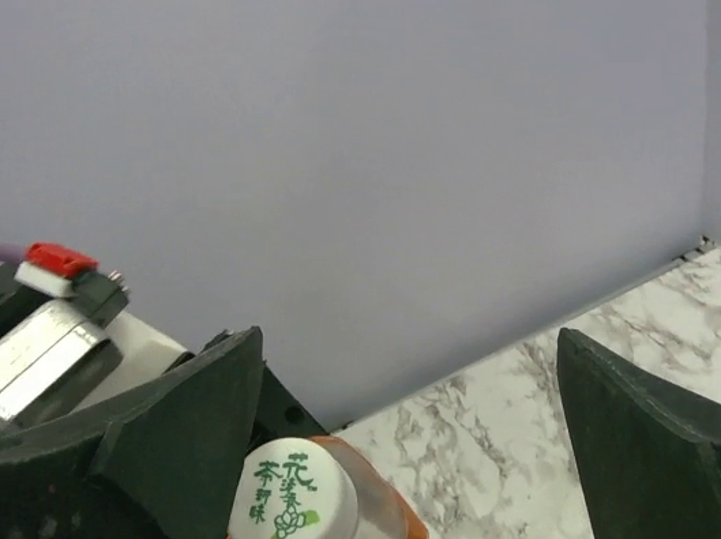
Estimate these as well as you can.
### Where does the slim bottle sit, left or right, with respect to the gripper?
left

